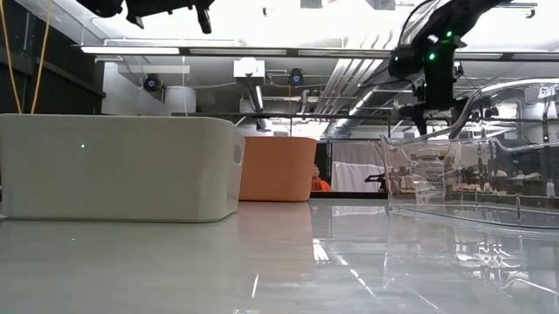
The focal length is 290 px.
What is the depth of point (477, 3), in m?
0.523
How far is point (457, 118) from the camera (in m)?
0.623
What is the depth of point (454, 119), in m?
0.635
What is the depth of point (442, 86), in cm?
58.6
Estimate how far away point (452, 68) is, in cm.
57.6
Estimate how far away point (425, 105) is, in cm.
62.5
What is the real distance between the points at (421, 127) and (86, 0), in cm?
69.5
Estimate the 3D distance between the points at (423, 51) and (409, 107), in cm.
11.8
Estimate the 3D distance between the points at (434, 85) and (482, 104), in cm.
10.7
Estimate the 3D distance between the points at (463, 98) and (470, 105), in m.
0.021
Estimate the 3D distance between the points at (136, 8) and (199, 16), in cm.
12.0
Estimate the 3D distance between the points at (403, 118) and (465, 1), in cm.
24.0
